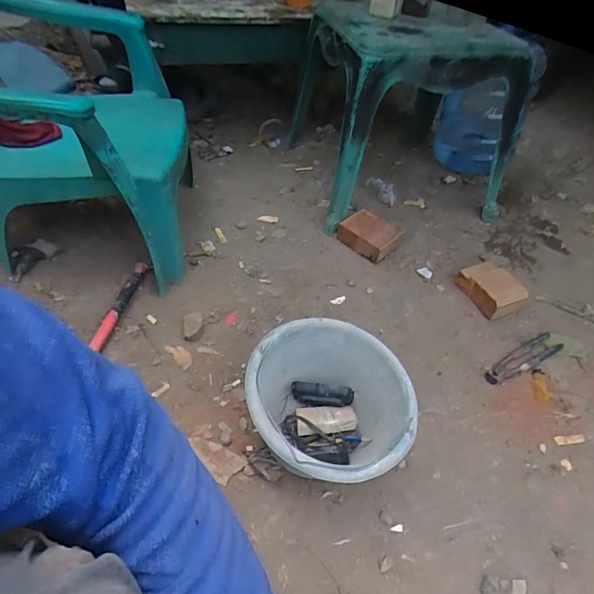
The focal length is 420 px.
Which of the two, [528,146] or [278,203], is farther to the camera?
[528,146]

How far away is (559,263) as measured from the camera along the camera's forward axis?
1056mm

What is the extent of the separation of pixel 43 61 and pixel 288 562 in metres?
1.225

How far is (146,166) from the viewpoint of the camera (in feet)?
2.648

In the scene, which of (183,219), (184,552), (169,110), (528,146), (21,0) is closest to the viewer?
(184,552)

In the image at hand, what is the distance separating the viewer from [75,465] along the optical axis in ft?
0.629

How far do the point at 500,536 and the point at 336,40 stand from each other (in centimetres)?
97.7

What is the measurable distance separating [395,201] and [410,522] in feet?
2.665

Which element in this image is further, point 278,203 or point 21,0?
point 278,203

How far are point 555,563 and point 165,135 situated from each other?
1059 millimetres

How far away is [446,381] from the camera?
0.827m

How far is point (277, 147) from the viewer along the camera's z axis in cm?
132.6

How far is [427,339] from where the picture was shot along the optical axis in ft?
2.930

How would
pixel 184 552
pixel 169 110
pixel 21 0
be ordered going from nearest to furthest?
pixel 184 552 → pixel 21 0 → pixel 169 110

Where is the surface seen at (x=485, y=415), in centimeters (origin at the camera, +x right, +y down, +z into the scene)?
(34.8, 21.8, 78.8)

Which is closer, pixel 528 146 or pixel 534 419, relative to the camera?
pixel 534 419

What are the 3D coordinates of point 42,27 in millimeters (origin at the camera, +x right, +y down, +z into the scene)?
(-967, -1026, 1561)

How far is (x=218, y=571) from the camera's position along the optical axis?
23.3 cm

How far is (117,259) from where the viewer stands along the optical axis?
1.068 metres

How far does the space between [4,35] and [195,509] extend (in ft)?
6.484

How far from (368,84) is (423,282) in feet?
1.487

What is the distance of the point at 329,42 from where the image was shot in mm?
932

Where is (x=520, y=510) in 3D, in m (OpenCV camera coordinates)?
(0.353, 0.337, 0.679)
